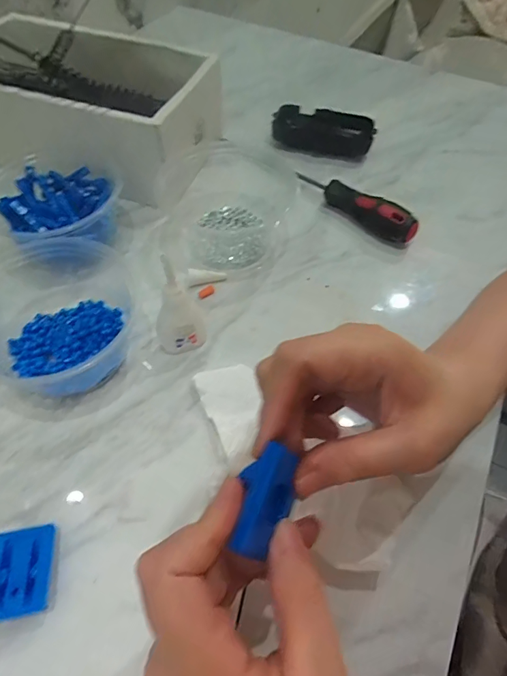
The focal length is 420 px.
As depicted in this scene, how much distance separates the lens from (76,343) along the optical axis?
0.306 m

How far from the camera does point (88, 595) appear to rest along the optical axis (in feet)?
0.754

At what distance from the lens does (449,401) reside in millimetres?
201

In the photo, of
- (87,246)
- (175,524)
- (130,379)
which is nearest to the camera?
(175,524)

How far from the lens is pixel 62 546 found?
24.1 cm

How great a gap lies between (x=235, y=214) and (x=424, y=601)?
32.8 centimetres

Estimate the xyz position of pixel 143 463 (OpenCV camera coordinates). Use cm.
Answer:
(-7.2, 8.2, 27.2)

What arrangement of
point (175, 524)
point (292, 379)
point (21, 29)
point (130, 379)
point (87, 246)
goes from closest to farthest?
1. point (292, 379)
2. point (175, 524)
3. point (130, 379)
4. point (87, 246)
5. point (21, 29)

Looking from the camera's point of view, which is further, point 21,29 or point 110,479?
point 21,29

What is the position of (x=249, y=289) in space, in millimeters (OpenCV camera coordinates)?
(-3, -42, 357)

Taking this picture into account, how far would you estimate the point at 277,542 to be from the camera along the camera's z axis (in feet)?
0.561

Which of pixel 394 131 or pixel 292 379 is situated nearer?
pixel 292 379

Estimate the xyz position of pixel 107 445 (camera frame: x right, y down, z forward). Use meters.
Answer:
(-0.097, 0.071, 0.275)

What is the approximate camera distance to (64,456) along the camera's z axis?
27.1 centimetres

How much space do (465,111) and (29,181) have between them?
47.4cm

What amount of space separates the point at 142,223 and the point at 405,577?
0.350m

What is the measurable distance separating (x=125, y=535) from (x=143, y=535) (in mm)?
11

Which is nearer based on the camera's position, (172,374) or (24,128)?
(172,374)

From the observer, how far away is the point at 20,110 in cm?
35.9

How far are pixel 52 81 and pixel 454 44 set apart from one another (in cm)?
88.3

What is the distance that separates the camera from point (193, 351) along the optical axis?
319 mm

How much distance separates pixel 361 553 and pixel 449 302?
226 millimetres

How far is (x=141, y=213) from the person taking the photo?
0.397 meters
